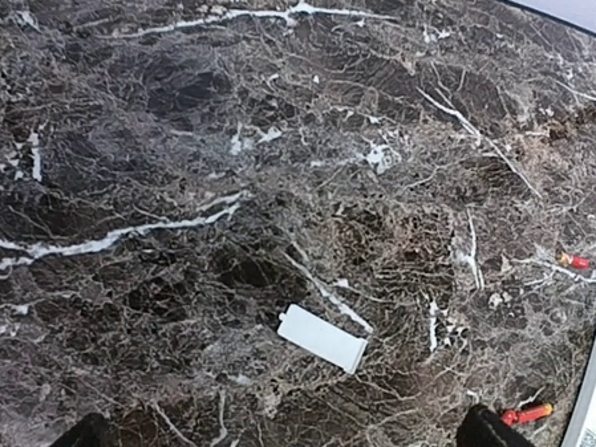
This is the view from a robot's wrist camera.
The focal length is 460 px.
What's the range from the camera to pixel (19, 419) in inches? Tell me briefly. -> Pixel (19, 419) is at a depth of 9.1 inches.
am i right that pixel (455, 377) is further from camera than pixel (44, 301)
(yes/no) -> yes
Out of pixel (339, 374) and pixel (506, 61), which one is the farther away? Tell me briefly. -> From the camera's viewpoint, the farther of pixel (339, 374) and pixel (506, 61) is pixel (506, 61).
